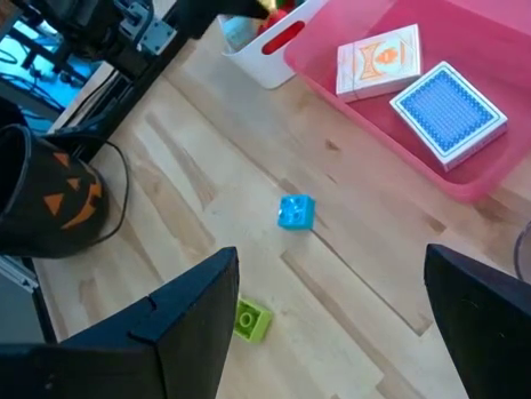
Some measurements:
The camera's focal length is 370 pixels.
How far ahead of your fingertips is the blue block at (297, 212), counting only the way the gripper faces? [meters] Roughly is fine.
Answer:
0.26 meters.
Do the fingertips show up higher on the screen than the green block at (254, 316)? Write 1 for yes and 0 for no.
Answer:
1.
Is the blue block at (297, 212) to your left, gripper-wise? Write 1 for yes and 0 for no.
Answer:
1
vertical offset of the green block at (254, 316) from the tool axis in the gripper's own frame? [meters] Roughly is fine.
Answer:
Down: 0.18 meters.
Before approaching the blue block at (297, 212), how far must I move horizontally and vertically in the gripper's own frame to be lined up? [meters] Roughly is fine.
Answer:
Left: 0.02 meters, down: 0.09 meters.
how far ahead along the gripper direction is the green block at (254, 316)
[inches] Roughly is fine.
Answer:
8 inches.
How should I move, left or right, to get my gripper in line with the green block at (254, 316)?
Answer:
Left.
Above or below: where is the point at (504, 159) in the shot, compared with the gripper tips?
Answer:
Above.
